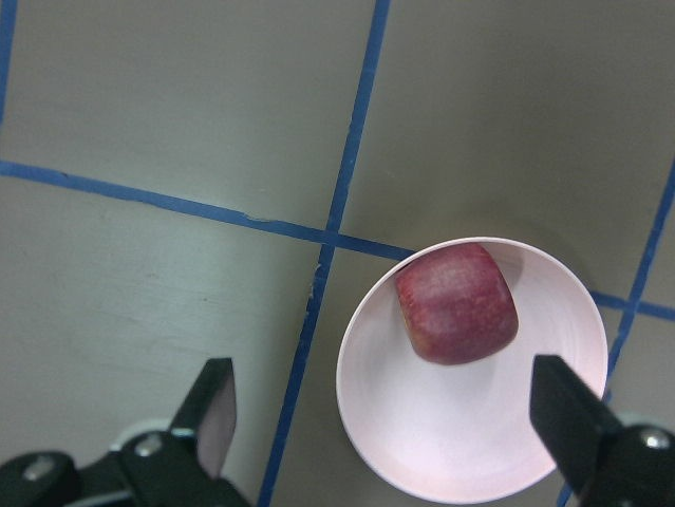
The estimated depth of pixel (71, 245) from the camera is 348 mm.
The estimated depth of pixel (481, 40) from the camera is 337 mm.
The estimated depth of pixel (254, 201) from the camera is 348 mm.
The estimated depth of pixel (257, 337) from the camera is 366 mm.
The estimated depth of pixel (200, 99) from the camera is 335 mm.
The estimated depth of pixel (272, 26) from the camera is 329 mm.
